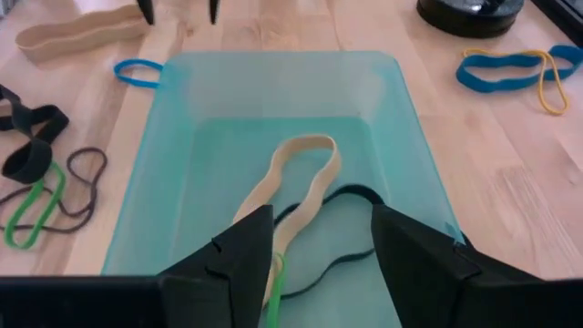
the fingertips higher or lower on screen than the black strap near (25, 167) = Lower.
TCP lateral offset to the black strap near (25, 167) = 22 cm left.
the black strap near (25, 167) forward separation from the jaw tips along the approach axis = 11 cm.
